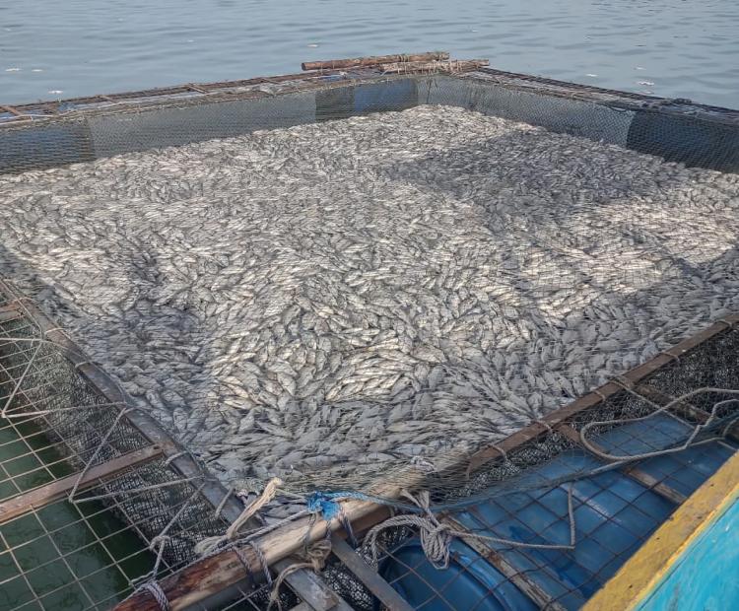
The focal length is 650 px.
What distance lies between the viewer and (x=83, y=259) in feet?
28.2

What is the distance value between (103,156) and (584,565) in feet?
37.9

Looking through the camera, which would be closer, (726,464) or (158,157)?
(726,464)

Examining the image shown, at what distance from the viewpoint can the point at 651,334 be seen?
23.0ft

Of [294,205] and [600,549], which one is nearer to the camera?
[600,549]

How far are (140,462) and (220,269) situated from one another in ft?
12.9

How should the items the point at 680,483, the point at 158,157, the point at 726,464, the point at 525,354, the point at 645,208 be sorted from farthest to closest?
1. the point at 158,157
2. the point at 645,208
3. the point at 525,354
4. the point at 680,483
5. the point at 726,464

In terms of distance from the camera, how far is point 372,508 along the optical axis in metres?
4.20

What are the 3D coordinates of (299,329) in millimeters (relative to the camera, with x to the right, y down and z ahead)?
(-767, 263, 7062)

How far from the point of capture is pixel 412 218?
9.82 meters

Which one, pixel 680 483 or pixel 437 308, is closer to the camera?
pixel 680 483

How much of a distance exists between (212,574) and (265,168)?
937cm

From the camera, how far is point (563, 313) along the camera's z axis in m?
7.46

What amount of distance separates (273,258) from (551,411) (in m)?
4.20

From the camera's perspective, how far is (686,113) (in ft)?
40.0

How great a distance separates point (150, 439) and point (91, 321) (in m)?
2.97

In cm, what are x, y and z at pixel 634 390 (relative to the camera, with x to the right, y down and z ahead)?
(224, 72, 548)

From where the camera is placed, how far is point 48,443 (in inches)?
254

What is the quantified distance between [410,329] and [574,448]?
2.61 metres

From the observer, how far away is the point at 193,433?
582 centimetres

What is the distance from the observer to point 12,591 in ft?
16.5

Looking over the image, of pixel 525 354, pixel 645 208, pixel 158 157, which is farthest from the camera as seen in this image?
pixel 158 157

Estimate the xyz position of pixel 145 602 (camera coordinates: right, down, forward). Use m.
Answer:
(-1.17, 1.54, 3.37)
